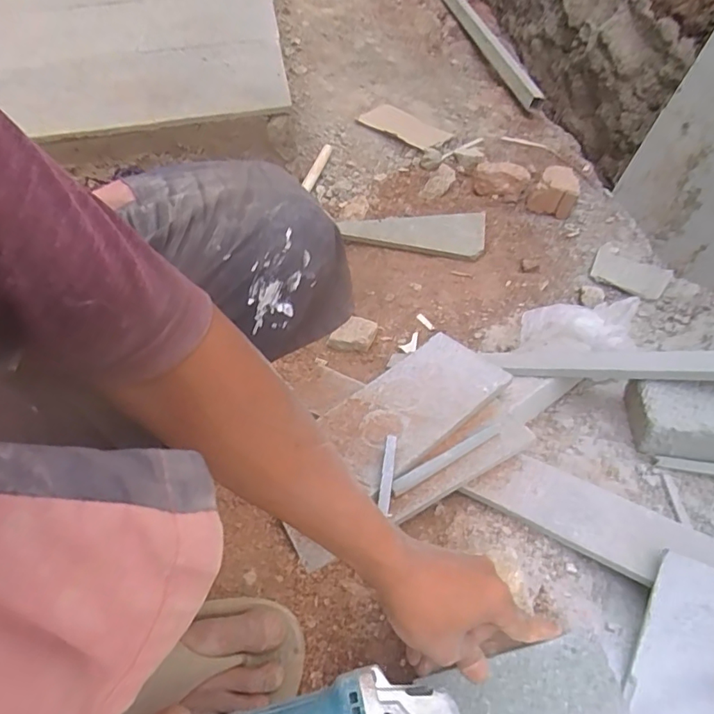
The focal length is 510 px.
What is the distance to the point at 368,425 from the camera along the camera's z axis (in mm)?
615

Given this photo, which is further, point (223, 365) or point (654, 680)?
point (654, 680)

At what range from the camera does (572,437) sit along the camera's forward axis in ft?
2.077

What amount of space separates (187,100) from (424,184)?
0.487 metres

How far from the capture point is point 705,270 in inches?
59.95

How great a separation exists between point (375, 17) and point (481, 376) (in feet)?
5.189

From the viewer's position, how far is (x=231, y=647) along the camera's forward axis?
41.8 cm

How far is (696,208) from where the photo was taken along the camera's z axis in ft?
4.995

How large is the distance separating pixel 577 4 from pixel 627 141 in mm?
710

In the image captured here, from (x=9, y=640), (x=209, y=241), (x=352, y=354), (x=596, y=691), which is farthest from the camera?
(x=352, y=354)

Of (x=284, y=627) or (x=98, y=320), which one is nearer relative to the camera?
(x=98, y=320)

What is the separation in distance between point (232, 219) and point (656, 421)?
1.701ft

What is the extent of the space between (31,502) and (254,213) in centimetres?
27.3

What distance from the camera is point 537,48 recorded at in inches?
95.75

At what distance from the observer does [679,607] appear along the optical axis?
1.491 ft

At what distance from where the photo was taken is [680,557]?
0.470 metres

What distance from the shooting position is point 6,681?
0.098 meters

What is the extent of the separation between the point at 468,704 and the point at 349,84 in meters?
1.394

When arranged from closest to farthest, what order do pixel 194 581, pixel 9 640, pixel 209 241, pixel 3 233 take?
pixel 9 640, pixel 194 581, pixel 3 233, pixel 209 241

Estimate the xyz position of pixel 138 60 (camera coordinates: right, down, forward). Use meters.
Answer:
(-0.478, -0.649, 1.108)

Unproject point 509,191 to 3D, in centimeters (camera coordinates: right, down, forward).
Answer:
(30.7, -33.1, 101.6)

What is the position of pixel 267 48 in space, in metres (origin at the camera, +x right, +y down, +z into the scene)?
(-0.197, -0.678, 1.113)

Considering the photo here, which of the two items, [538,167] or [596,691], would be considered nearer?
[596,691]
